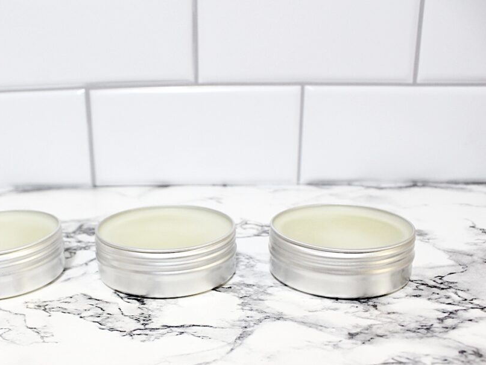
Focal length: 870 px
Measured along its longest side, the tin rim at (340, 250) is about 7.1 centimetres.
In the comparison of the aluminum tin at (340, 266) and the white subway tile at (196, 134), the larger is the white subway tile.
A ruler laid along the open tin at (340, 250) would read about 7.1 centimetres.
The range from the camera to the open tin at (340, 250) is 41.0 centimetres.
